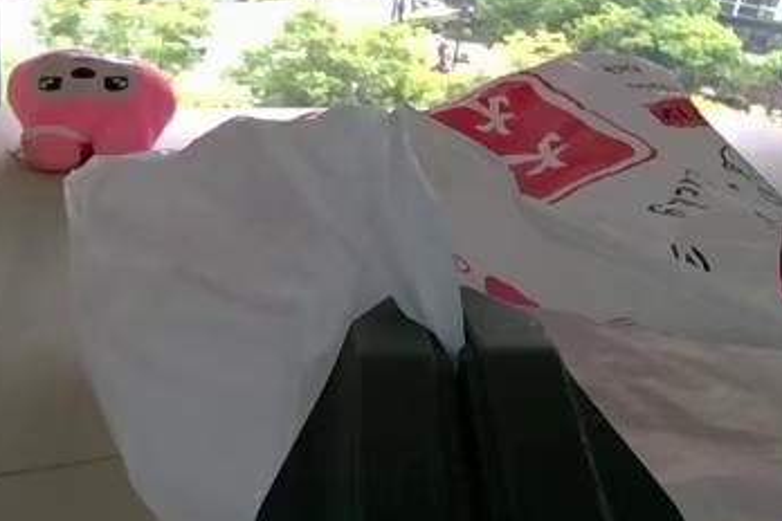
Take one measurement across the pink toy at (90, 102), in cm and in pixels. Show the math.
Real size ~ 8.3 cm
Edges: (20, 121), (166, 82)
Apparent size = sqrt((166 - 20)**2 + (121 - 82)**2) = 151 px
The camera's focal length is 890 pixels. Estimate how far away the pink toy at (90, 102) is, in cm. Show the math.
Distance = focal length * real size / apparent size = 890 * 8.3 / 151 = 48.9 cm
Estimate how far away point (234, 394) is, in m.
0.126
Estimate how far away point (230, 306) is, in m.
0.130
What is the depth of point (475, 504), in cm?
6.7
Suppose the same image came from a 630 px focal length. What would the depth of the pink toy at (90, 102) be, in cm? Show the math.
Distance = focal length * real size / apparent size = 630 * 8.3 / 151 = 34.6 cm
